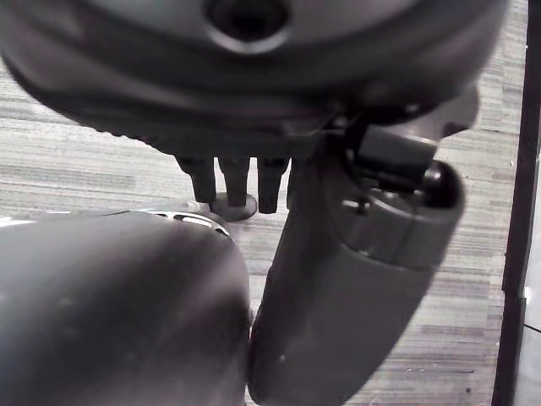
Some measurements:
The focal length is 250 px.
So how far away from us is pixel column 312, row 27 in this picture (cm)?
3.8 centimeters.

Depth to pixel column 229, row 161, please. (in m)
0.139 meters.

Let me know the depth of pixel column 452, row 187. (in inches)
2.1 inches.

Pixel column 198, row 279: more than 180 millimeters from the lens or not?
Nope.

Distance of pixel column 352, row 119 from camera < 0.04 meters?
Nope.

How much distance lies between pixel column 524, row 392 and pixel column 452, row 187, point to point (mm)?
1023 millimeters.

